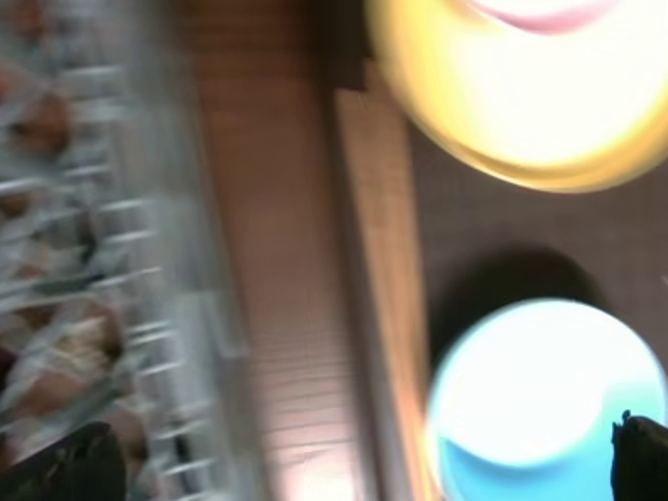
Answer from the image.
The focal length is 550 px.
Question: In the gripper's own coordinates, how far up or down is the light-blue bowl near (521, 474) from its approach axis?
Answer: It's 17 cm down.

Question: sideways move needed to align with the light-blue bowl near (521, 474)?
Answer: 9 cm right, approximately.

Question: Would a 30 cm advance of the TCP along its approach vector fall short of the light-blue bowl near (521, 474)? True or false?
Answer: False.

